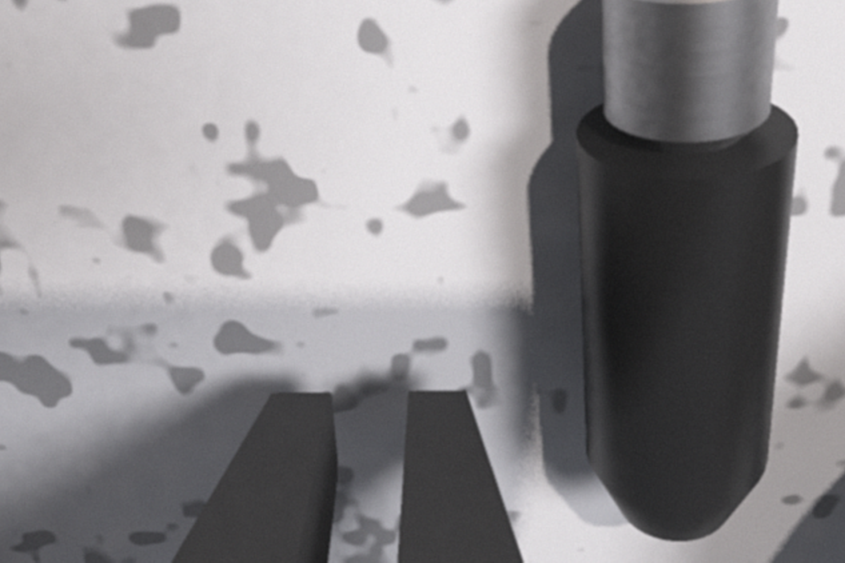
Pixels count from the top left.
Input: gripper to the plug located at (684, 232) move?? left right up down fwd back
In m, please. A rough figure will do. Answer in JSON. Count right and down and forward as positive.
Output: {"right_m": 0.02, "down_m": -0.03, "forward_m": -0.01}
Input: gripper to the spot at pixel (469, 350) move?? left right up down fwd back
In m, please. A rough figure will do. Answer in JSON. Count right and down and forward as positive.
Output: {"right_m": 0.01, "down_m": 0.00, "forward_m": 0.01}
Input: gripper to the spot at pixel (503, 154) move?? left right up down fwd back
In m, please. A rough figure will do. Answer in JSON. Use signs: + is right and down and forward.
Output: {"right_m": 0.01, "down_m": -0.03, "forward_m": 0.01}
